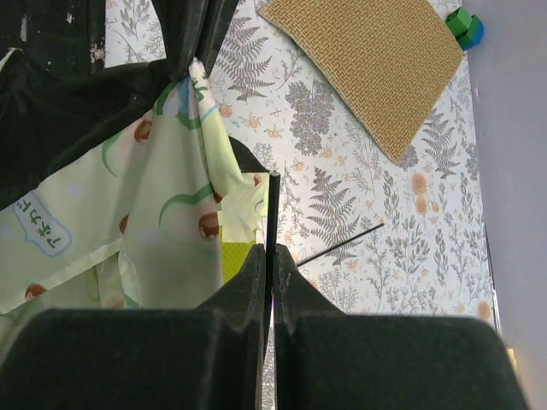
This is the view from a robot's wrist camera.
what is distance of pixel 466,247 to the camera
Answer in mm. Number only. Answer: 655
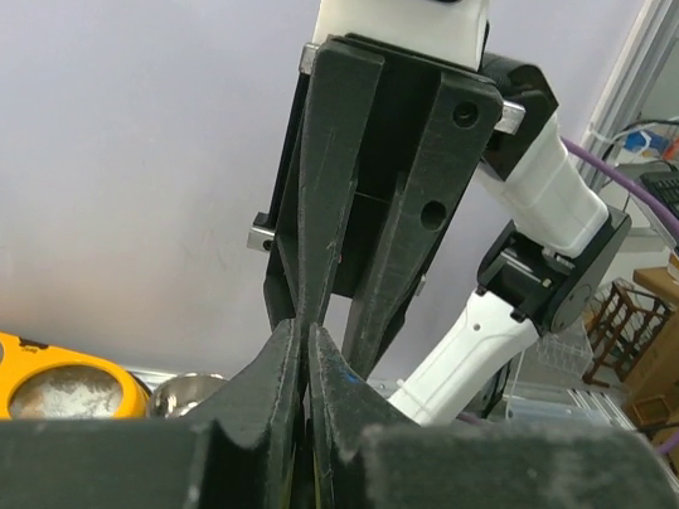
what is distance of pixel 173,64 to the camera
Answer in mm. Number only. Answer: 552
